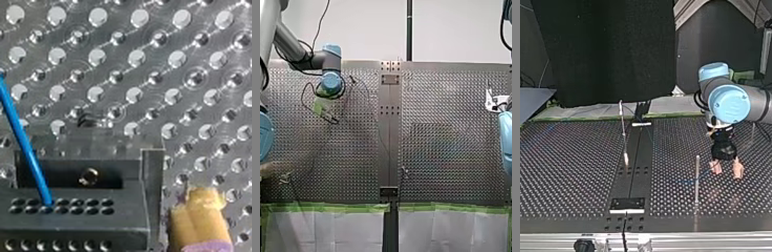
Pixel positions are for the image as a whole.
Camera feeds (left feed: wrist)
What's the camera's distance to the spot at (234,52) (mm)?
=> About 246 millimetres.
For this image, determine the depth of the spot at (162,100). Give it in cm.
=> About 25.6 centimetres.
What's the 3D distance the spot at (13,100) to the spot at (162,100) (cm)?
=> About 7.8 centimetres.
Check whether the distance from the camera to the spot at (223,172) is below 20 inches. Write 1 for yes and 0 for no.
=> 1
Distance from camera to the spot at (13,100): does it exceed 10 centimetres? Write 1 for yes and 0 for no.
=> 1
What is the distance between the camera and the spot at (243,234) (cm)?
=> About 29.7 centimetres.
